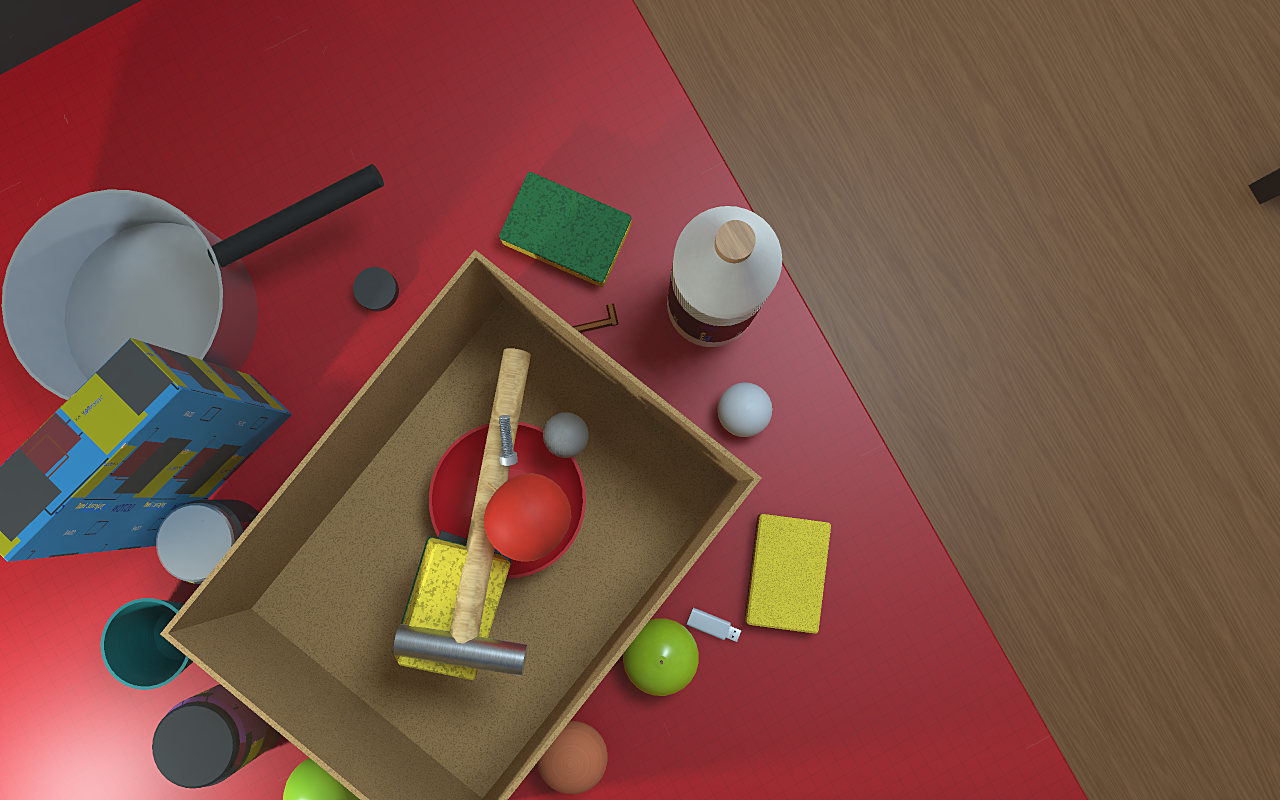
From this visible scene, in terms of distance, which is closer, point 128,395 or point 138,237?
point 128,395

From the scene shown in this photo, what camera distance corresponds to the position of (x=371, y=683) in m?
1.21

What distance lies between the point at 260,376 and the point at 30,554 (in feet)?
1.09

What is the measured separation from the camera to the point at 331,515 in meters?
1.22

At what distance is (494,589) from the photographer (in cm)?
108.4

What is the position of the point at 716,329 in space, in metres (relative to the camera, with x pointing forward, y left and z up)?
(1.109, -0.068, 0.063)

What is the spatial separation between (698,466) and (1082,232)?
1073mm

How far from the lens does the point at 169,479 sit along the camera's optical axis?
108.1 centimetres

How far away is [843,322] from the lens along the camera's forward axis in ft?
6.55

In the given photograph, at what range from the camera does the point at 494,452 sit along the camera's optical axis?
109.1 centimetres

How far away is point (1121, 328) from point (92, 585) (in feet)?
5.08

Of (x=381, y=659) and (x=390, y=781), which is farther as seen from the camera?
(x=381, y=659)

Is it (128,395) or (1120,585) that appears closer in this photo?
(128,395)

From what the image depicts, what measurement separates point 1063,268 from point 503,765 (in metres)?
1.27

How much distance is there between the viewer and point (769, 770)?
3.966 feet

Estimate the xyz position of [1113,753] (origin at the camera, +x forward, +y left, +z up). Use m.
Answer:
(1.946, -0.739, -0.552)

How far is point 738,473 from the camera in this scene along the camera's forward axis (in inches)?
42.70
